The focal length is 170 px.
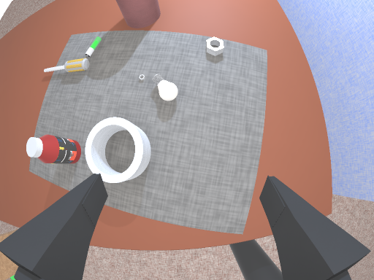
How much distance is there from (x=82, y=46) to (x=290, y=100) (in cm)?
47.5

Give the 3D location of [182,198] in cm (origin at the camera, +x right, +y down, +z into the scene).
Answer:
(-0.8, 9.6, 27.6)

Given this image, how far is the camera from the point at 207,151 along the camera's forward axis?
0.931ft

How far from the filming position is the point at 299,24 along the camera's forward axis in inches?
16.89

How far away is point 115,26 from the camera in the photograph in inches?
12.83

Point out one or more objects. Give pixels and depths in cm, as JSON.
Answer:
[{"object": "nut", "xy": [216, 43], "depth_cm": 30.1}, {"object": "bulb", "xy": [165, 88], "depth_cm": 26.6}, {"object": "screwdriver", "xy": [71, 66], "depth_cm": 28.8}, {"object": "bottle", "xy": [54, 149], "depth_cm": 21.5}, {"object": "battery", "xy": [92, 46], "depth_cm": 30.7}]

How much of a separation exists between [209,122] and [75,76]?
0.307 m

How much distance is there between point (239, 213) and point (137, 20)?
42.7 cm

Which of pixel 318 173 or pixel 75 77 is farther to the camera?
pixel 75 77

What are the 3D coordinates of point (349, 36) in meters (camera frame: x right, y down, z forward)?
(0.413, -0.262, 0.242)

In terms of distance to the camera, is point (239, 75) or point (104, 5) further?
point (104, 5)

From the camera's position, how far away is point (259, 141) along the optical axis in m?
0.283

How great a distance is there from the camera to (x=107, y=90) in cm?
30.4

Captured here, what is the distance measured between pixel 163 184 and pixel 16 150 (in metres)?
0.408

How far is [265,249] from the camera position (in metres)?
1.080

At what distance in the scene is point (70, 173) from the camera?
0.938 feet

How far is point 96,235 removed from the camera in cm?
27.0
